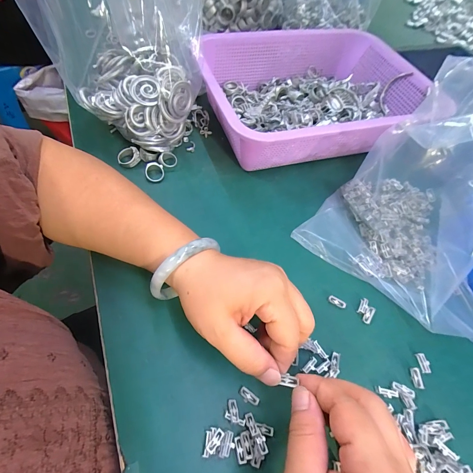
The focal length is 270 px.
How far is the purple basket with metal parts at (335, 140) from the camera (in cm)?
38.6
